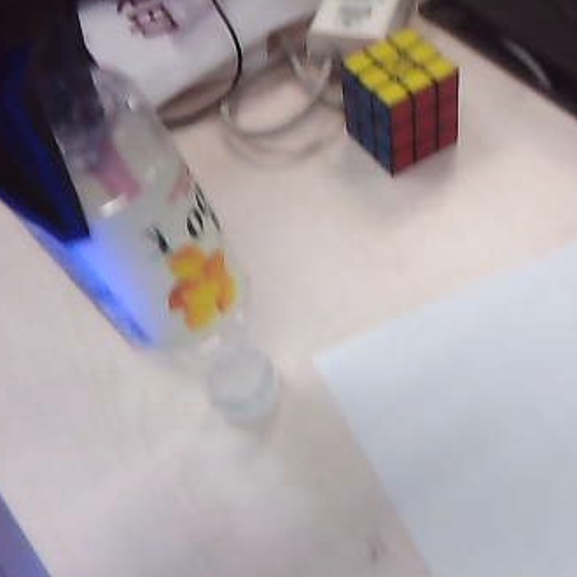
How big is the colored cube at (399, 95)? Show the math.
Real size ~ 8.0 cm
Opposite edges: (374, 44), (429, 155)
Size in the image = sqrt((429 - 374)**2 + (155 - 44)**2) = 124 px
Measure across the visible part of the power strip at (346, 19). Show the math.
Real size ~ 7.4 cm
Opposite edges: (313, 19), (408, 19)
Size in the image = 408 - 313 = 95 px
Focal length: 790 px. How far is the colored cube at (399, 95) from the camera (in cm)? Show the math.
Depth = focal length * real size / size in the image = 790 * 8.0 / 124 = 51.0 cm
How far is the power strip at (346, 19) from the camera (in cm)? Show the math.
Depth = focal length * real size / size in the image = 790 * 7.4 / 95 = 61.5 cm
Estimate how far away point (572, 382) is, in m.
0.458
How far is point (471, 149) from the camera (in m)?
0.564
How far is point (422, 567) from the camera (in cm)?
40.5
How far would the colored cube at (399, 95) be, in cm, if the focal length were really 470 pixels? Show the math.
Depth = focal length * real size / size in the image = 470 * 8.0 / 124 = 30.3 cm
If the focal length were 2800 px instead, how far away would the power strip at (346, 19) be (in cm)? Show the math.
Depth = focal length * real size / size in the image = 2800 * 7.4 / 95 = 218.1 cm
